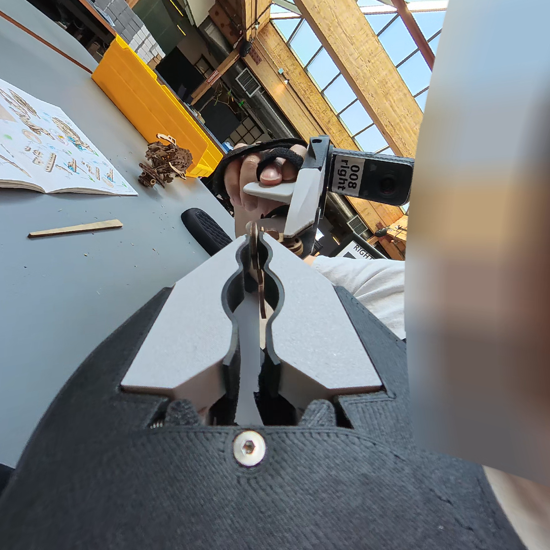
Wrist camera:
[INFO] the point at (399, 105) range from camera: 410 centimetres
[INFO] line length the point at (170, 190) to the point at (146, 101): 24 centimetres
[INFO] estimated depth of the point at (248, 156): 25 centimetres
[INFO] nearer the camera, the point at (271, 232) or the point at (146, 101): The point at (271, 232)
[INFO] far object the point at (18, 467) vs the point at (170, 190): The point at (170, 190)
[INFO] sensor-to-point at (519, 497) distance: 21 centimetres
